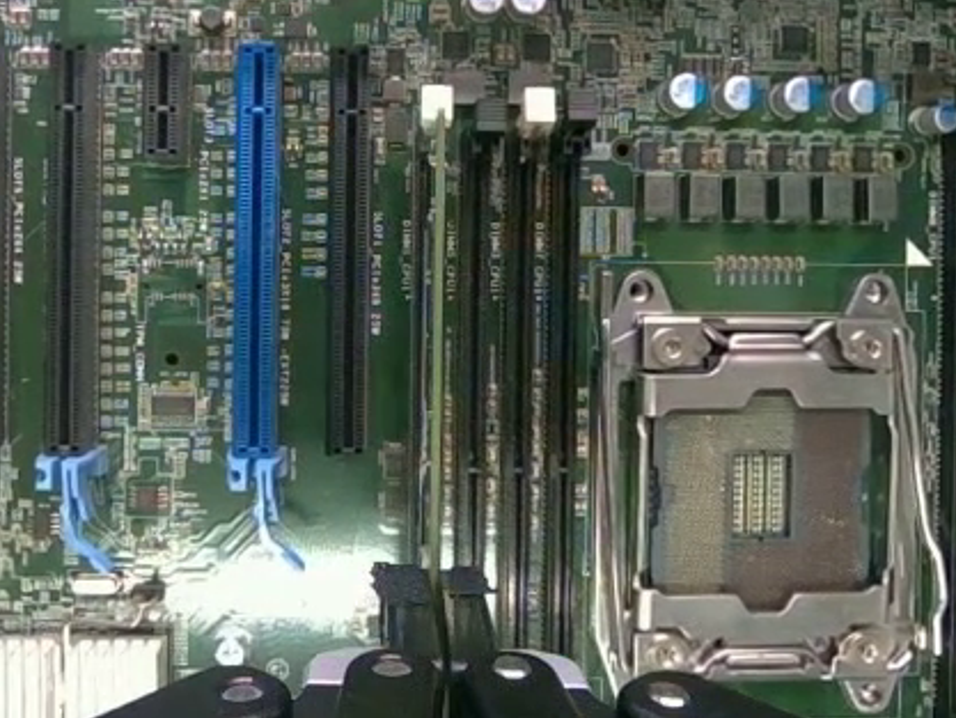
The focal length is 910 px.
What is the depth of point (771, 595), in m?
0.211
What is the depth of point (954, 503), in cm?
21.4
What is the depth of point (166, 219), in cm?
20.9
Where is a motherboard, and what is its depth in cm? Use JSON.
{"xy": [239, 255], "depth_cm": 20.3}
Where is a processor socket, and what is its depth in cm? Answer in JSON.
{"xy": [764, 531], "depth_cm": 21.1}
